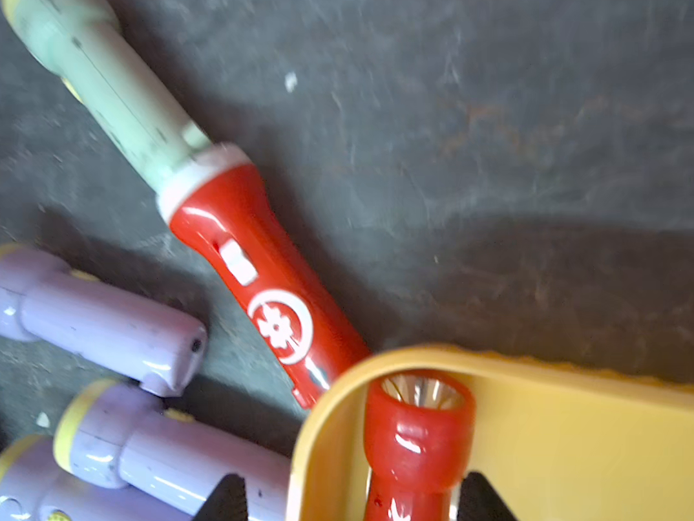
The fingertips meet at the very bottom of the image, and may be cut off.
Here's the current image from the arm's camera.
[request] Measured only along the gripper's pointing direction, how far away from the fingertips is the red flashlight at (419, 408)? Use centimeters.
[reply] 6.2 centimeters
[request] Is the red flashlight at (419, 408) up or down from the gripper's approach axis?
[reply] down
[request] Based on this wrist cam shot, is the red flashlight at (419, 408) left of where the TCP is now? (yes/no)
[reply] no
